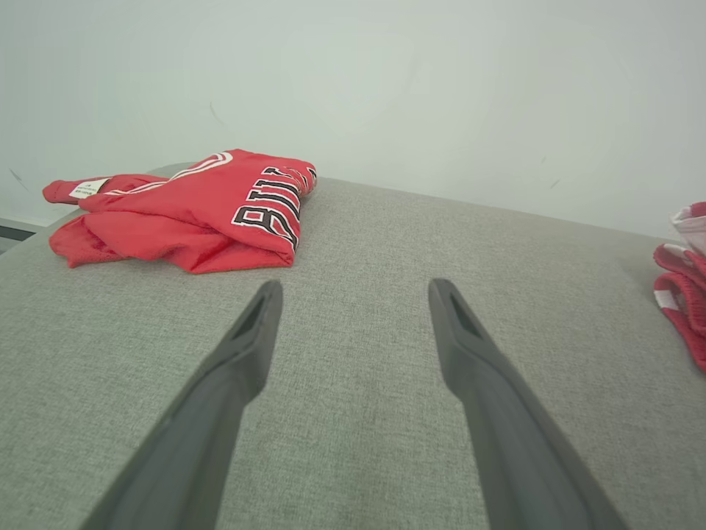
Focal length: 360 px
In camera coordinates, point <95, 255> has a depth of 266 mm.
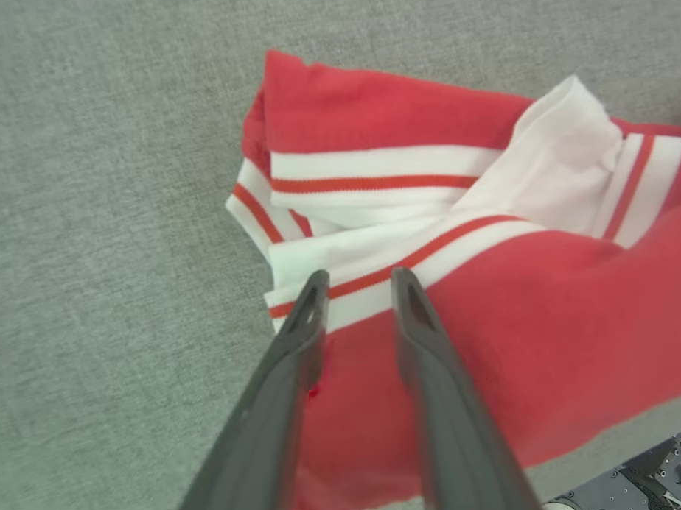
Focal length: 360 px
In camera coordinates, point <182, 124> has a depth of 118 mm.
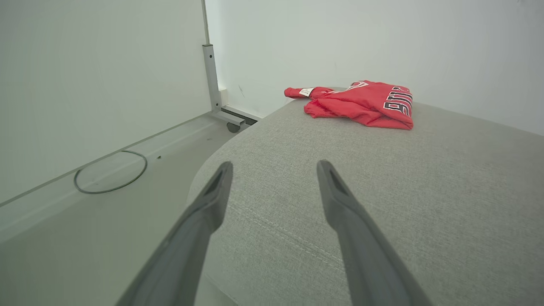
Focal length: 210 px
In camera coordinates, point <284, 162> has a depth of 297 mm.
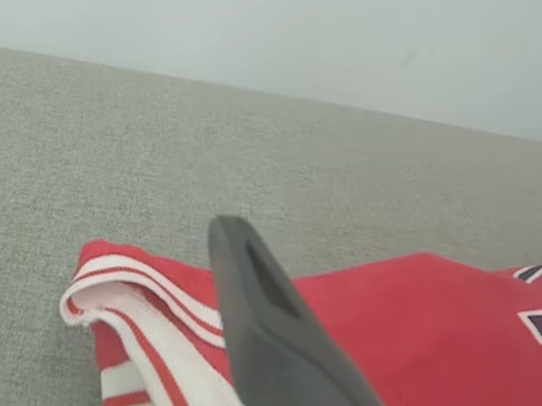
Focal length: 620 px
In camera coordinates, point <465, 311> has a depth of 222 mm.
